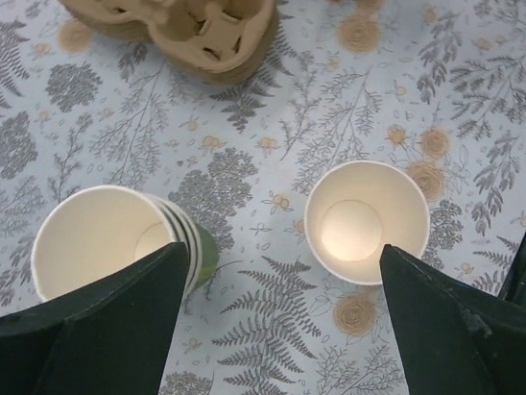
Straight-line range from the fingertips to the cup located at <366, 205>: 23.4 cm.
